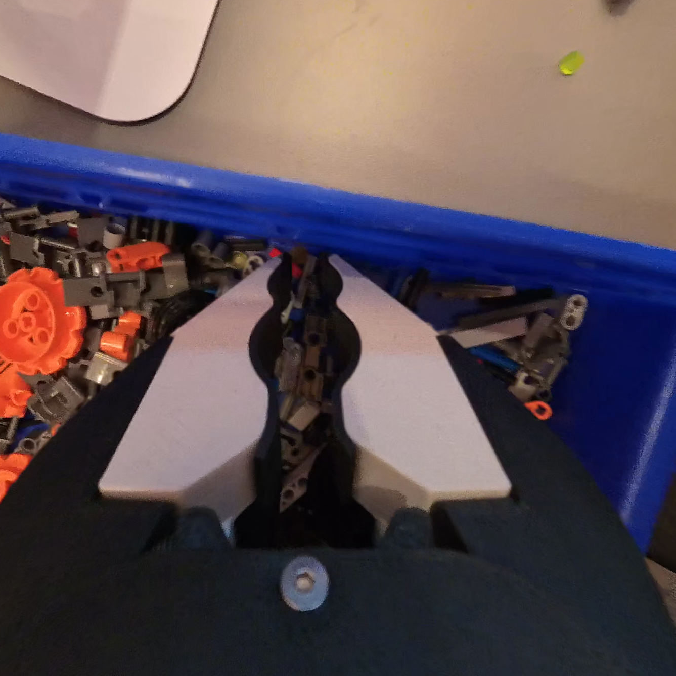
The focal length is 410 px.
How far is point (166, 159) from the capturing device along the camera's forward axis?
15.6 cm

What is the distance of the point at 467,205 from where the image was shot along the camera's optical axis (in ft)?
0.577

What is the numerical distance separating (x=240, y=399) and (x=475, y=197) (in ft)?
0.470

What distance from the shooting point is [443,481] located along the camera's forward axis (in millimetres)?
68

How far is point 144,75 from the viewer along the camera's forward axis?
0.144 m

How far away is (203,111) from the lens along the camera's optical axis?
15.3 cm

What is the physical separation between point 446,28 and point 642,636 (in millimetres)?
188

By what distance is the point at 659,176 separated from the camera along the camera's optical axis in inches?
7.14

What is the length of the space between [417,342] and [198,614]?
65mm

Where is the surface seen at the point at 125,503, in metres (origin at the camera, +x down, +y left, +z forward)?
(0.025, 0.032, 0.062)

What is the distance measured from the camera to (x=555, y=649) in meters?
0.049

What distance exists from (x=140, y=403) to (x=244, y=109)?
131 mm

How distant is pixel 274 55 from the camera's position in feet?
0.493

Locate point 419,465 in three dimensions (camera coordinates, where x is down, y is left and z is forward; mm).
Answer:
(20, -13, 70)

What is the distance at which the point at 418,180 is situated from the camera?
0.560 feet

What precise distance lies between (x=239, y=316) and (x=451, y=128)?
12.8 centimetres

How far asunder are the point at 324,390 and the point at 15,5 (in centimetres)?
19.2

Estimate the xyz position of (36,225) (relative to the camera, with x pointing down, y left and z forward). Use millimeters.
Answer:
(-43, 114, 143)
